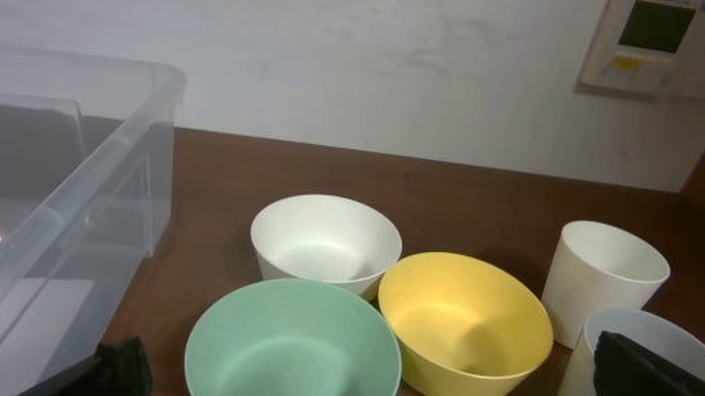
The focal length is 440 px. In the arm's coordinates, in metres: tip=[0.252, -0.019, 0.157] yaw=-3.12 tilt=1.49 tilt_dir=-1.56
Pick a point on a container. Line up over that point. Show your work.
Container: pixel (53, 120)
Where the gripper would land: below the picture
Gap right in the picture ≈ -0.257 m
Gap up in the picture ≈ 0.295 m
Picture right, in the arm's axes = (cos(yaw), sin(yaw)) = (cos(-3.12), sin(-3.12)) = (-1.000, -0.022)
Picture up, in the arm's axes = (-sin(yaw), cos(yaw)) = (0.022, -1.000)
Move = gap right × picture right + gap up × picture up = -0.257 × (-1.000, -0.022) + 0.295 × (0.022, -1.000) = (0.263, -0.289) m
New position = tip + move = (0.252, -0.019) + (0.263, -0.289) = (0.515, -0.308) m
Distance to move = √(0.263² + (-0.289)²) = 0.391 m
Lined up already (within 0.02 m)? 0.391 ≥ 0.02, so no
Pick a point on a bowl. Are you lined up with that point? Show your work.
Bowl: pixel (466, 316)
Where the gripper would land: below the picture
Gap right in the picture ≈ 0.108 m
Gap up in the picture ≈ 0.196 m
Picture right, in the arm's axes = (cos(yaw), sin(yaw)) = (cos(-3.12), sin(-3.12)) = (-1.000, -0.022)
Picture up, in the arm's axes = (-sin(yaw), cos(yaw)) = (0.022, -1.000)
Move = gap right × picture right + gap up × picture up = 0.108 × (-1.000, -0.022) + 0.196 × (0.022, -1.000) = (-0.104, -0.198) m
New position = tip + move = (0.252, -0.019) + (-0.104, -0.198) = (0.148, -0.217) m
Distance to move = √((-0.104)² + (-0.198)²) = 0.224 m
Lined up (within 0.02 m)? 0.224 ≥ 0.02, so no
